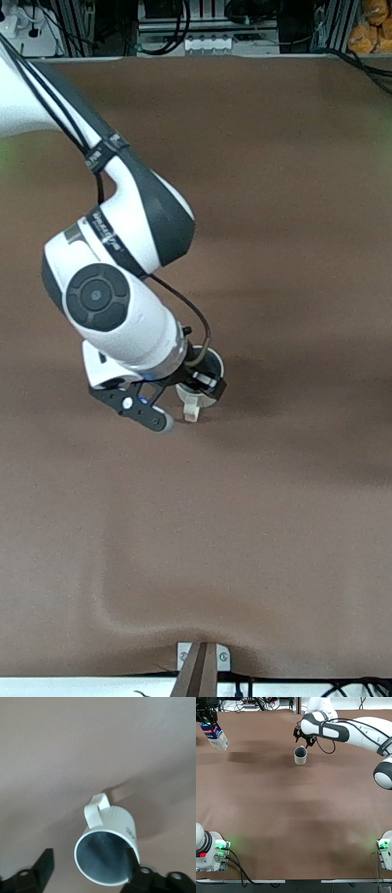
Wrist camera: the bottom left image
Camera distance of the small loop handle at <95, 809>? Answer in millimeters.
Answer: Approx. 200 mm
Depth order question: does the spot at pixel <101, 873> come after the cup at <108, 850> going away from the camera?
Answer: No
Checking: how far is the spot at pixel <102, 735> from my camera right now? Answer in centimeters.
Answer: Approx. 25.7 cm
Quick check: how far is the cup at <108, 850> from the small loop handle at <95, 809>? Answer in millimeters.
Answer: Approx. 89 mm
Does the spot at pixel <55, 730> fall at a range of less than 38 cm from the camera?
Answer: Yes
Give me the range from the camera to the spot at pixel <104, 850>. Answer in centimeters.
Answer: Approx. 25.0 cm
